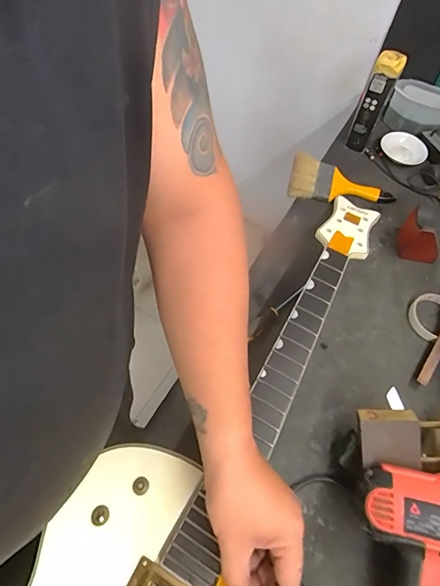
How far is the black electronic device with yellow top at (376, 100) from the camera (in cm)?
82.5
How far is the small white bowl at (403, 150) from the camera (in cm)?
88.3
